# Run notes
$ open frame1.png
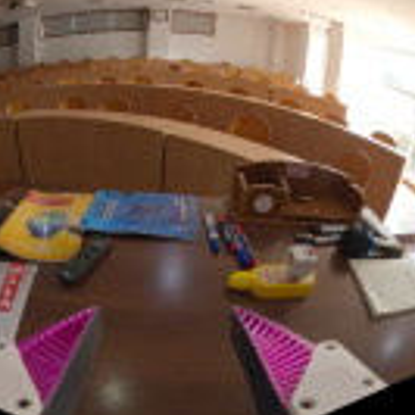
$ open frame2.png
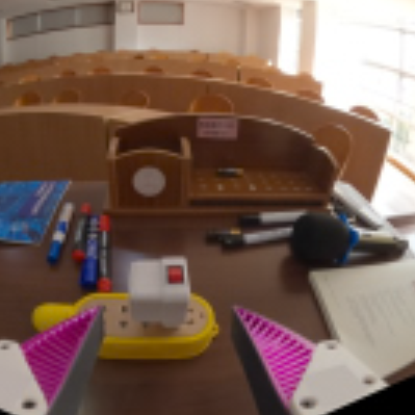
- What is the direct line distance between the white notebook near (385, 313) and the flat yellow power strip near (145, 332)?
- ~0.31 meters
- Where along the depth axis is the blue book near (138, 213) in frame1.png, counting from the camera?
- ~0.68 meters
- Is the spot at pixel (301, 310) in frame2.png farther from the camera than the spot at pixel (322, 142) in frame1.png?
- no
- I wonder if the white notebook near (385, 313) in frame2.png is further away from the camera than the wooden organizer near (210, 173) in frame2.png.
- no
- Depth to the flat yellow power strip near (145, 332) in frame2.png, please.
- ~0.22 meters
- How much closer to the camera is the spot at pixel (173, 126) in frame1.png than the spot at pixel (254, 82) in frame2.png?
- 0.92 meters
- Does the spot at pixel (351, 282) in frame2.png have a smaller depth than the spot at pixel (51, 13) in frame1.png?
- yes
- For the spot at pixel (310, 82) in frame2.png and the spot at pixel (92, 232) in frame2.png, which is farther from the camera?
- the spot at pixel (310, 82) in frame2.png
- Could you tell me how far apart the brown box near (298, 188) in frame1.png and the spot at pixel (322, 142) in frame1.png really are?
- ~2.00 meters
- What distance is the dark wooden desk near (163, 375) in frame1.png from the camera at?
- ~0.33 meters
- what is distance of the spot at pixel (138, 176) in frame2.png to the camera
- ~0.40 meters
